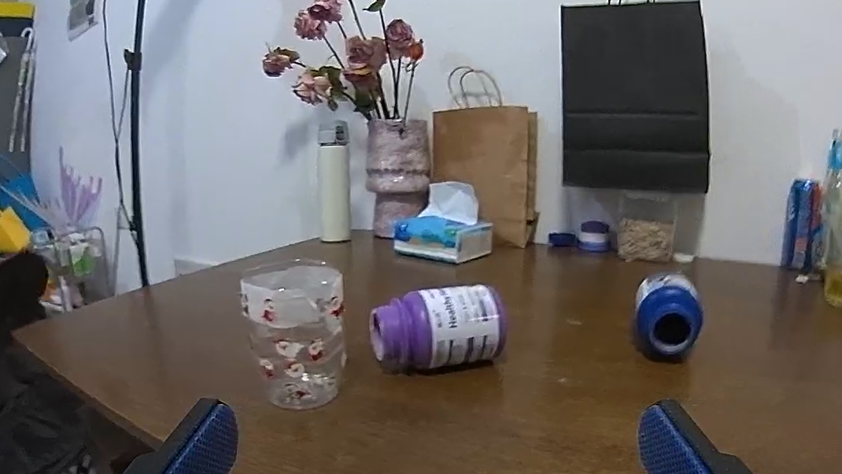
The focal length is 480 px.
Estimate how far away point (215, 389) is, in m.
0.34
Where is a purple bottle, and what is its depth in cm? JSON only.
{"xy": [439, 329], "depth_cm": 36.2}
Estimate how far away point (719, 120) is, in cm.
76.5
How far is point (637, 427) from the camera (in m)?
0.29
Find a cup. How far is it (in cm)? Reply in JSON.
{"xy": [293, 337], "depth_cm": 29.9}
